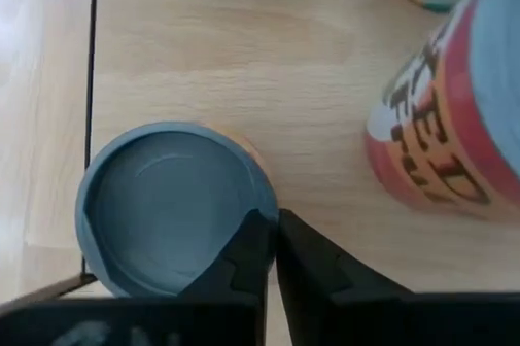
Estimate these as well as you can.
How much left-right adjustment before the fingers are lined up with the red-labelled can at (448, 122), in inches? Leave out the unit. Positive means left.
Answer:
-1.2
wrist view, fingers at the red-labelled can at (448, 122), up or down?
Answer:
up
